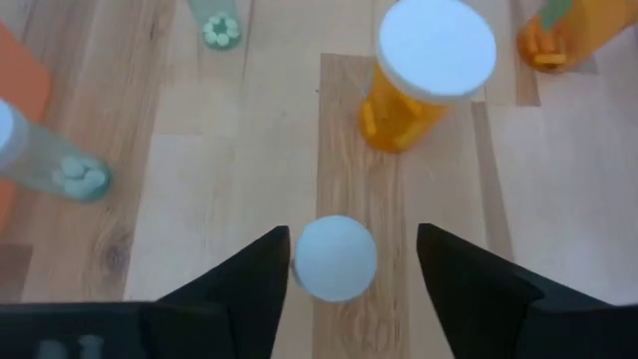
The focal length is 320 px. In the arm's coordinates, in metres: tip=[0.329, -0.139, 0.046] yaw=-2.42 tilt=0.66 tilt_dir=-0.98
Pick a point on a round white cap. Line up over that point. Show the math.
Round white cap: at (335, 256)
Spot straight below the gripper: (351, 239)
Offset right in the image ≈ -0.007 m
Offset up in the image ≈ -0.007 m
Image right, in the arm's axes = (cos(yaw), sin(yaw)) = (cos(-2.42), sin(-2.42)) = (-0.751, -0.661)
Image up, in the arm's axes = (-sin(yaw), cos(yaw)) = (0.661, -0.751)
Move = offset right * image right + offset up * image up = -0.007 * (-0.751, -0.661) + (-0.007) * (0.661, -0.751) = (0.001, 0.010) m
Target = tip + move = (0.329, -0.139) + (0.001, 0.010) = (0.330, -0.129) m
Distance to move = sqrt(0.001^2 + 0.010^2) = 0.010 m
Lined up before the move (within 0.02 m)? 0.010 < 0.02, so yes
